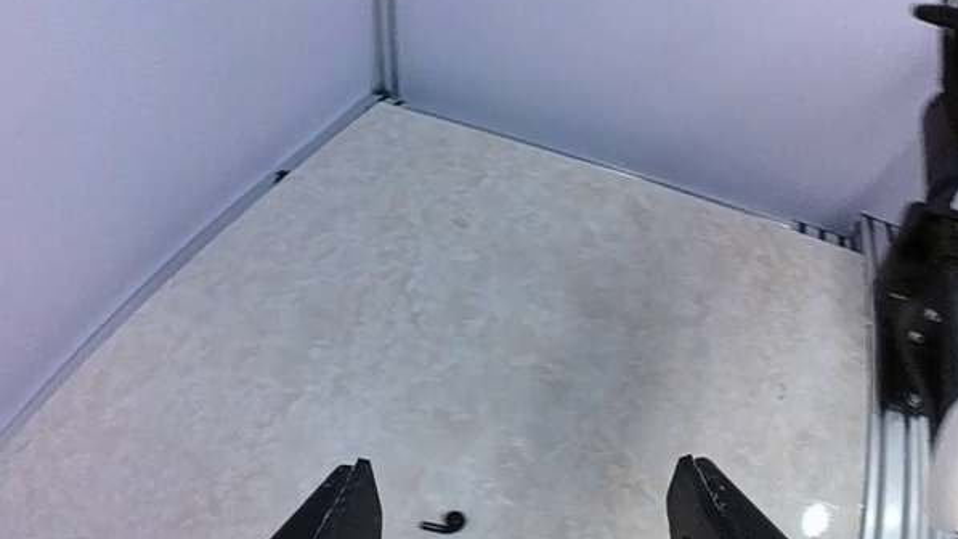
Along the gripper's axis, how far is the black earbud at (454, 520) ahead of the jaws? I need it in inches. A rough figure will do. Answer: 7 in.
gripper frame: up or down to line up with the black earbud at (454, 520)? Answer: Down.
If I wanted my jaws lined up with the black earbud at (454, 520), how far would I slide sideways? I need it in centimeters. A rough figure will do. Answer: 4 cm to the left.
